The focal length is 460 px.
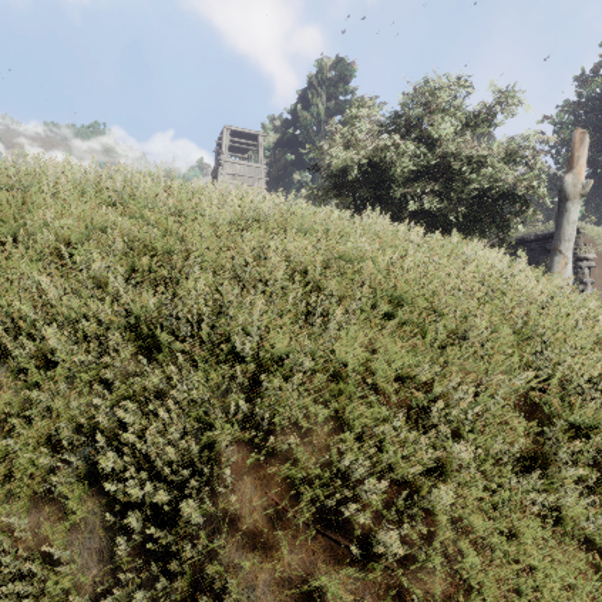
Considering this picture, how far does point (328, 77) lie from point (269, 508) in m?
39.9

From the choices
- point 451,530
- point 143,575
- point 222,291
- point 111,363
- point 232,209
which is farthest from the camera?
point 232,209

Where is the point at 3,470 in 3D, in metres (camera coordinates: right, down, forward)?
(-1.19, 0.68, 1.64)

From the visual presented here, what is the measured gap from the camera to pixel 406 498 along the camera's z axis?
1.76 meters

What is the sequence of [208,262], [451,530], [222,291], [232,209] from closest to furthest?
[451,530], [222,291], [208,262], [232,209]

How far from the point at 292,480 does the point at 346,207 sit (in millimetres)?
13562

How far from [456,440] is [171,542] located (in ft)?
4.01

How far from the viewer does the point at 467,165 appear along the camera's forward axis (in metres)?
12.9

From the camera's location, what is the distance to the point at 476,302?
2.44 meters

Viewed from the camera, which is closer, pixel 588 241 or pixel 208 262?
pixel 208 262

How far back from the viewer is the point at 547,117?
26.6 meters

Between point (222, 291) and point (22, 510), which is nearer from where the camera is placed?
point (22, 510)

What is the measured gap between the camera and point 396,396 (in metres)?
2.01

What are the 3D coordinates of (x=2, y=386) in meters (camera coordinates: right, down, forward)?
(-1.35, 0.38, 1.89)

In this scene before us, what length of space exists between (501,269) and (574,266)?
14218mm

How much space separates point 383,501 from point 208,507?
684mm

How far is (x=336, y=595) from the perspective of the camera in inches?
60.1

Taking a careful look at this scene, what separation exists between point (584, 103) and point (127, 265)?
31729 mm

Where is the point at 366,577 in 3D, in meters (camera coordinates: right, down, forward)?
(0.24, 1.00, 1.58)

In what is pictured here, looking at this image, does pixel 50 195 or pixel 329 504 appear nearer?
pixel 329 504

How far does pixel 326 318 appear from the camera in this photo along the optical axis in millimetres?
2152

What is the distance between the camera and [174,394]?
1.75 meters

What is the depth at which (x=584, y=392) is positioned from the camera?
206 centimetres
